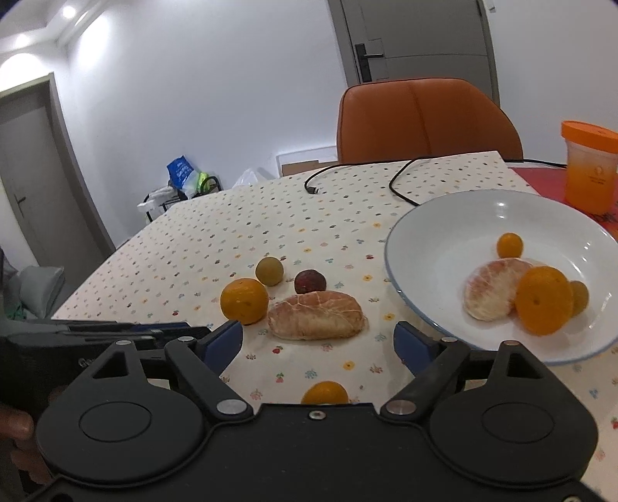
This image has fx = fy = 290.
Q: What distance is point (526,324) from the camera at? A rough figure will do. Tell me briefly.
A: The scene depth at point (526,324) is 0.14 metres.
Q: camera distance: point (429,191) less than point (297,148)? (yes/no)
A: yes
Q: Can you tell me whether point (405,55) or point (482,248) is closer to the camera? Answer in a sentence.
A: Between point (482,248) and point (405,55), the nearer to the camera turns out to be point (482,248).
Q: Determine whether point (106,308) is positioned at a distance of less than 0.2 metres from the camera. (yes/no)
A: no
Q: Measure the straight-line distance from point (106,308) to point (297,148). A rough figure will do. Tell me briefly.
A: distance from point (106,308) to point (297,148) is roughly 1.56 metres
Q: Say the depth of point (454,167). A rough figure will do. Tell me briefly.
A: Point (454,167) appears at a camera distance of 0.41 metres.
